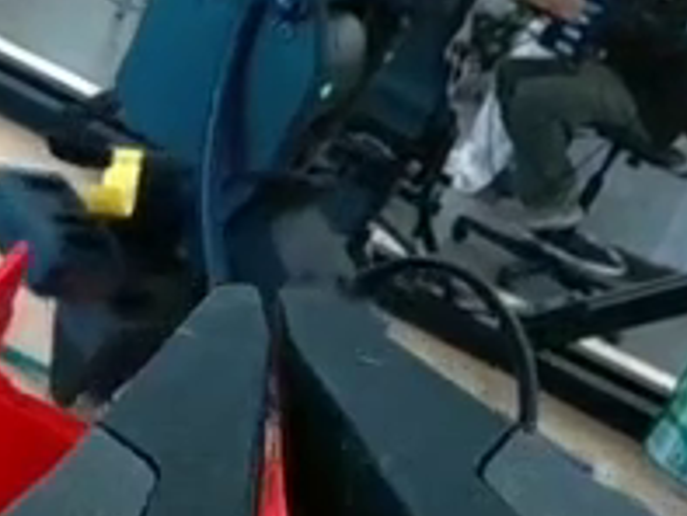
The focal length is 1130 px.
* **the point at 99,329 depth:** 15.8 inches
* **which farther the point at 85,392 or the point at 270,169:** The point at 85,392
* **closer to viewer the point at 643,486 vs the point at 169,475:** The point at 169,475
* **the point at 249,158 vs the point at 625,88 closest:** The point at 249,158
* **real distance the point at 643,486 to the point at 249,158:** 19.4 inches
